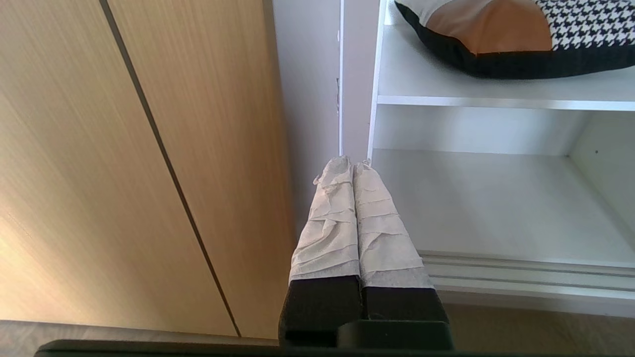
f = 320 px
**Question:** Checking: how far is the point at <135, 252> from my camera right now (centimeters)? Just the number.
**Answer:** 60.3

**Question:** Tell me the distance between the camera and the point at <213, 227>. Measure in centimeters. Just the number.
**Answer:** 54.1

**Question:** I'm wondering how far the point at <501, 203> is from the point at <548, 228>. Measure in centimeters. Just the number.
**Answer:** 13.6

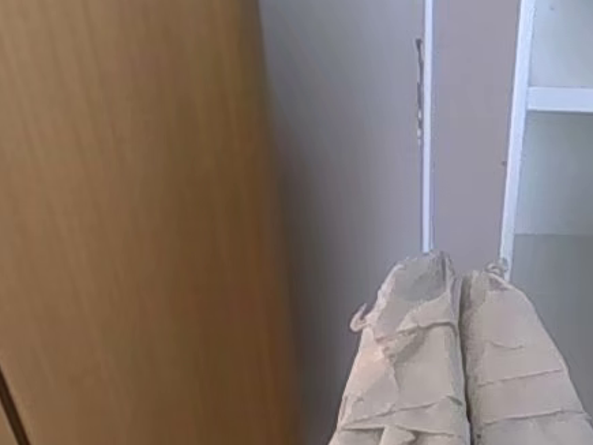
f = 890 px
**Question:** Checking: how far is the point at <498, 83> from my camera right now (centimeters)? Just the number.
**Answer:** 50.7

**Question:** Tell me the distance between the camera and the point at <453, 53>. Measure in centimeters. Just the number.
**Answer:** 50.0

**Question:** I'm wondering how far the point at <498, 83> is from the point at <112, 335>. Measure in centimeters. Just the number.
**Answer:** 25.6

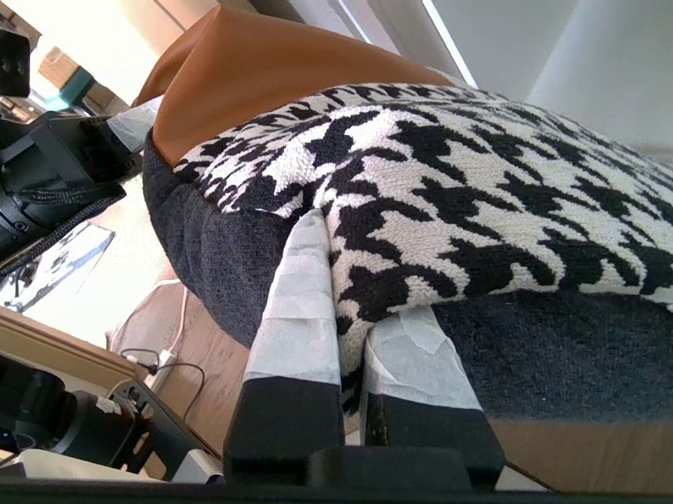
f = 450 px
**Question:** Checking: how far is the point at <646, 87> from my camera right now (centimeters)? Just the number.
**Answer:** 88.5

**Question:** Tell me the distance between the camera and the point at <198, 45>. Measure in centimeters. Just the number.
**Answer:** 25.1

**Question:** I'm wondering how far the point at <646, 87> is from the point at <667, 37>. Measure in centimeters. Just the number.
**Answer:** 11.6

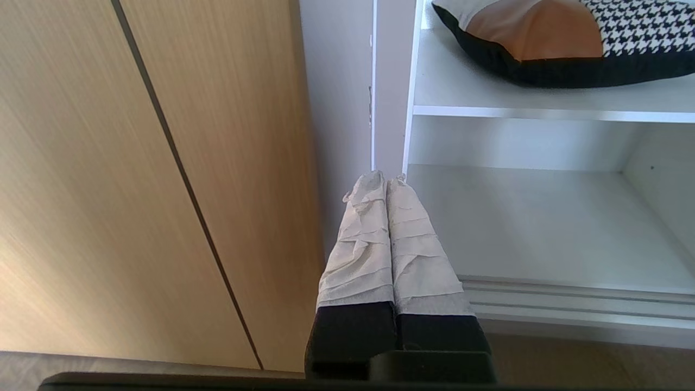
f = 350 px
**Question:** Checking: how far is the point at <335, 123> from my camera right now (centimeters)? Just the number.
**Answer:** 51.9

**Question:** Tell me the distance between the camera and the point at <596, 43>. Measure in centimeters. Just the number.
**Answer:** 58.9

**Question:** I'm wondering how far the point at <659, 332> is from the point at <596, 43>. Measure in centimeters. Just the number.
**Answer:** 72.9

